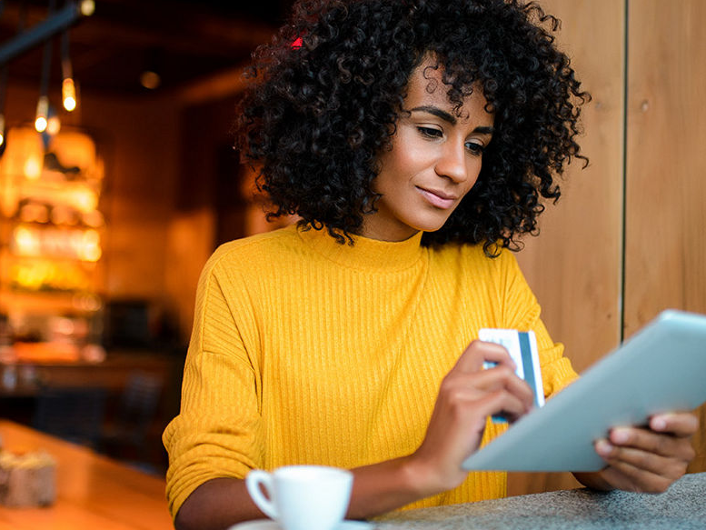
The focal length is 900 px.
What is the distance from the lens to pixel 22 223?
1031cm

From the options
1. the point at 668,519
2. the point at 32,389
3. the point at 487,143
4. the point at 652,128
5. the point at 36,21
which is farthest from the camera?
the point at 36,21

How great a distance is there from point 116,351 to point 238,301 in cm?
906

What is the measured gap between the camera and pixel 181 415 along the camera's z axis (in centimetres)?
137

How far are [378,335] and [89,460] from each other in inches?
106

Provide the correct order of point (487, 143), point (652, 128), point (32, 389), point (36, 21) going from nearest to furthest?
point (487, 143)
point (652, 128)
point (32, 389)
point (36, 21)

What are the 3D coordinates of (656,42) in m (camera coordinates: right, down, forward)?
(0.72, -0.53, 2.13)

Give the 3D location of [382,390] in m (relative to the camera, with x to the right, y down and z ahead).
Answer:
(0.05, 0.22, 1.58)

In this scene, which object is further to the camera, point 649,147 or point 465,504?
point 649,147

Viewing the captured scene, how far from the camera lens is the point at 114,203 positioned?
1104 centimetres

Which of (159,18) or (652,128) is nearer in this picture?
(652,128)

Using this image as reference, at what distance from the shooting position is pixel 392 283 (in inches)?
66.5

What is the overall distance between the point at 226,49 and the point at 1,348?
3502 mm

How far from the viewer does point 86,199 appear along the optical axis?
10831mm

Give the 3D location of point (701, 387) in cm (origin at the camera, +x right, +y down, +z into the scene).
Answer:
(43, 15, 111)

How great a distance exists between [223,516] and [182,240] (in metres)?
10.2

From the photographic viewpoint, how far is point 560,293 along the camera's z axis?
7.80 feet

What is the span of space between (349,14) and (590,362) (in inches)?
44.8

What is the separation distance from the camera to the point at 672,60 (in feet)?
6.82

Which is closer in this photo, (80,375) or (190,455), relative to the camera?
(190,455)

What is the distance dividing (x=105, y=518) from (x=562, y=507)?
6.40 feet

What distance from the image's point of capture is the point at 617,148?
7.27 ft

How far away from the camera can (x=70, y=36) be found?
8.07 metres
